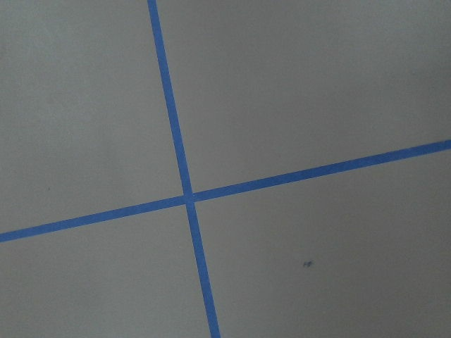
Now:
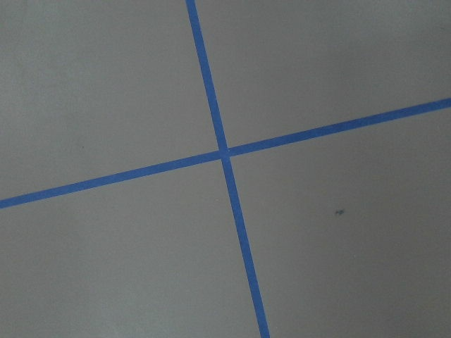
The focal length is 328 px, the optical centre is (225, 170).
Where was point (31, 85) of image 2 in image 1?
[2, 127]
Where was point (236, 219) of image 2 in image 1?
[199, 268]
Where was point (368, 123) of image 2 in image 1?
[337, 170]
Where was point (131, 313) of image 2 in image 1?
out of view
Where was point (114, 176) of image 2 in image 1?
[77, 219]
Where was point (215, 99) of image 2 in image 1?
[181, 143]
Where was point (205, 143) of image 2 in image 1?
[169, 187]
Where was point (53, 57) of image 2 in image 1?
[25, 99]
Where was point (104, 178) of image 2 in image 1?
[67, 221]
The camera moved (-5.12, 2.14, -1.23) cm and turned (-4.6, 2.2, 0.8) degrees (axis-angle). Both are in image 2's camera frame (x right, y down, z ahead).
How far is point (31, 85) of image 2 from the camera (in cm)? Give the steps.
Match in image 1: (2, 127)
Lens distortion: small
Without the rotation = (2, 127) rotated by (4.6, -2.2, -0.8) degrees = (-21, 102)
Disparity in x = -21 - 31 = -52 px
Pixels from centre = -21 - 225 = -246 px
Depth = (focal length * move right - pixels from centre * move ahead) / disparity = (328 * (-5.12) - (-246) * (-1.23)) / (-52) = (-1679.36 - 302.58) / (-52) = -1981.94 / (-52) = 38.1 cm
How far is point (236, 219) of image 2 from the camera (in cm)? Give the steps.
Match in image 1: (199, 268)
Lens distortion: small
Without the rotation = (199, 268) rotated by (4.6, -2.2, -0.8) degrees = (188, 241)
Disparity in x = 188 - 236 = -48 px
Pixels from centre = 188 - 225 = -37 px
Depth = (focal length * move right - pixels from centre * move ahead) / disparity = (328 * (-5.12) - (-37) * (-1.23)) / (-48) = (-1679.36 - 45.51) / (-48) = -1724.87 / (-48) = 35.9 cm
